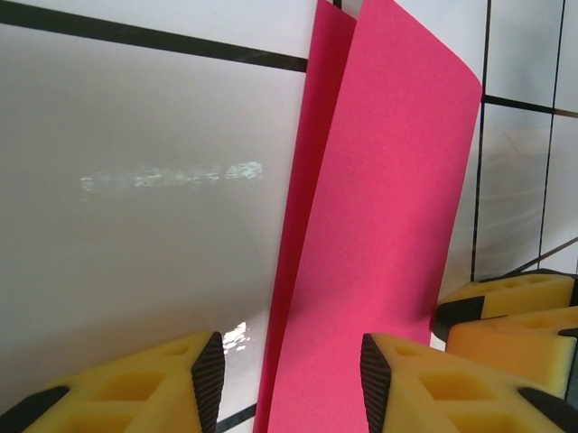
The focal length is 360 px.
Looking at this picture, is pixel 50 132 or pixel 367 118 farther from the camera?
pixel 367 118

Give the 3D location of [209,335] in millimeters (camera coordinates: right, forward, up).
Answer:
(-19, 86, -28)

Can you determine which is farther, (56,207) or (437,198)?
(437,198)

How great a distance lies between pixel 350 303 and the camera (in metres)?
0.127

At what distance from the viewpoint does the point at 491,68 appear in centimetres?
17.3

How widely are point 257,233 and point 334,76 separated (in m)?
0.054

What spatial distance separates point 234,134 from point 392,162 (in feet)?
0.215

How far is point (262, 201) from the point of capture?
0.100m

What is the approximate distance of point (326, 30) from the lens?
0.106 meters

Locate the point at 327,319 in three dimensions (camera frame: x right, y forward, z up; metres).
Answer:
(0.014, 0.120, -0.034)

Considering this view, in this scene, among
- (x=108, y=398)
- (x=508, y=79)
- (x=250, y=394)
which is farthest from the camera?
(x=508, y=79)

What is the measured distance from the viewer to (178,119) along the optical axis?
0.083 metres

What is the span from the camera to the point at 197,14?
82 millimetres

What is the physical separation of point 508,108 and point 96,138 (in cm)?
20.1

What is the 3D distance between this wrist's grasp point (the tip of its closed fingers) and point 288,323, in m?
0.016

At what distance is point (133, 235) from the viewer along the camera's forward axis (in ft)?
0.261

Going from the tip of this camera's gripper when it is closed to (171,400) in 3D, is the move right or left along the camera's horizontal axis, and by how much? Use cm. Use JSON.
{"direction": "left", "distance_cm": 2.1}

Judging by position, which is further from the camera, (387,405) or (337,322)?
(337,322)

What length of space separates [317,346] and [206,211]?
0.061 meters

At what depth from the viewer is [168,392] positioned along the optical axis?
63 millimetres

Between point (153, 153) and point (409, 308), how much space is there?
0.396 ft

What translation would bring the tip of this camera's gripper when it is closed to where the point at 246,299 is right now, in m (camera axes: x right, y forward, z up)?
(-0.013, 0.006, 0.012)

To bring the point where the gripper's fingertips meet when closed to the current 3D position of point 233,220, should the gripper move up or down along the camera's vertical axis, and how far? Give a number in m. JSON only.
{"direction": "up", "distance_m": 0.034}

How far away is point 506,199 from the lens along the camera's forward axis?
0.659 feet

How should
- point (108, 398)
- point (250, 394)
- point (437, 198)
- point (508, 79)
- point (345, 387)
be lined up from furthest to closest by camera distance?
point (508, 79)
point (437, 198)
point (345, 387)
point (250, 394)
point (108, 398)

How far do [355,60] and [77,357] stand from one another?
111 mm

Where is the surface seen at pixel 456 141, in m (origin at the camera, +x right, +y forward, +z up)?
(0.075, 0.158, 0.034)
